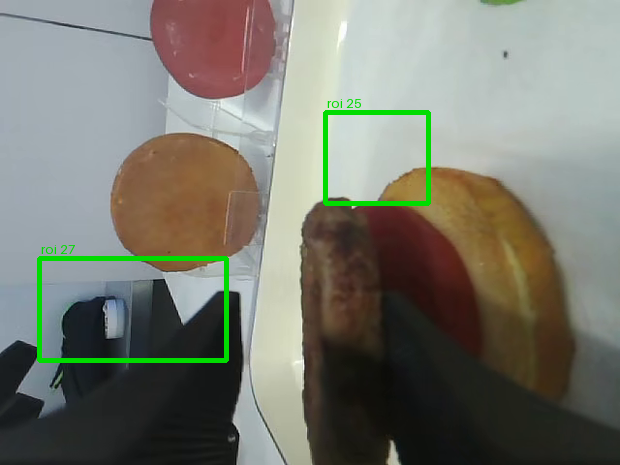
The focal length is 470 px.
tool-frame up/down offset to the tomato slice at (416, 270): 0.2 cm up
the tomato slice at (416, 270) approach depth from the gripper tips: 2.0 cm
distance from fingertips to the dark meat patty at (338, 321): 1.6 cm
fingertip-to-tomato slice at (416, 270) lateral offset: 3.1 cm right
